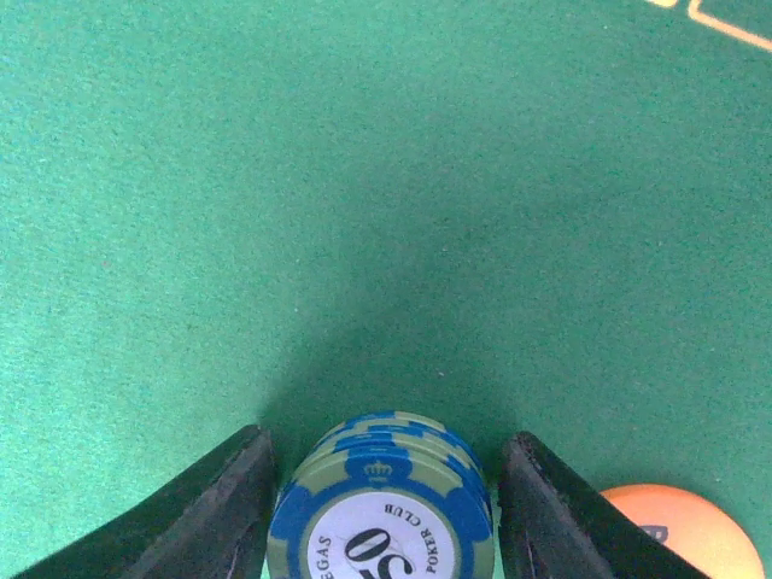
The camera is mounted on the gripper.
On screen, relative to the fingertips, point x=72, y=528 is lower.
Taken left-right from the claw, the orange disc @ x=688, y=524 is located 5.9 cm to the right.
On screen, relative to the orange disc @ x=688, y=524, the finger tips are higher.
